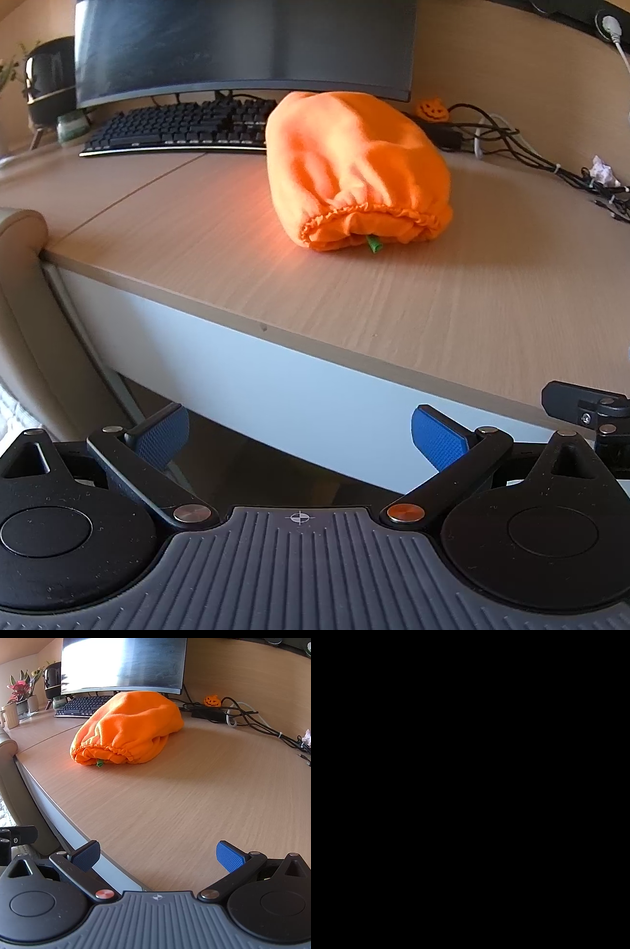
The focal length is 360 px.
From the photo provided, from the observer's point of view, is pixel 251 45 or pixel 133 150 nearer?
pixel 251 45

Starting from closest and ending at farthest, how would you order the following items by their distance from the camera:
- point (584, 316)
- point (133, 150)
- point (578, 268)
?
point (584, 316)
point (578, 268)
point (133, 150)

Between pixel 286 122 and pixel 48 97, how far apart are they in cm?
86.6

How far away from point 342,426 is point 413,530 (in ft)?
0.670

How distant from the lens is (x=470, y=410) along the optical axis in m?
0.188

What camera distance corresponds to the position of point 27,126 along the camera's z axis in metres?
0.856

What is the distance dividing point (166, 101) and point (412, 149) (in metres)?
0.608

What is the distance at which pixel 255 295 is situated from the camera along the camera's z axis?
23.6 centimetres

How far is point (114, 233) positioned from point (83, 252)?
36mm

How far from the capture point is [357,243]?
0.266 m

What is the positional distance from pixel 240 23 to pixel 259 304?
477 millimetres

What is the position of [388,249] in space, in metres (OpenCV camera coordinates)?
(0.058, -0.051, 0.279)

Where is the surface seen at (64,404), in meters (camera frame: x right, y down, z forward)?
(-0.327, 0.116, 0.382)

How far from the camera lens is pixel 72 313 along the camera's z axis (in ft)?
1.150

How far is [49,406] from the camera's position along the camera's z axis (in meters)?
0.370

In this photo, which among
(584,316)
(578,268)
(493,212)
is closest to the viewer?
(584,316)

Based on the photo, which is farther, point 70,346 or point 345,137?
point 70,346

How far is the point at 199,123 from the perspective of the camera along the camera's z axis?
48.8 cm

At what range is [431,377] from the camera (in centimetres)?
18.8

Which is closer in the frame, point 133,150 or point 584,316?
point 584,316

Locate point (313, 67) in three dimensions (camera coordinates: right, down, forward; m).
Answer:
(0.003, -0.344, 0.422)

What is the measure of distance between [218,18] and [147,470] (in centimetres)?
61.6

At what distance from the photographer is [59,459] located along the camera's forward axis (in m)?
0.065
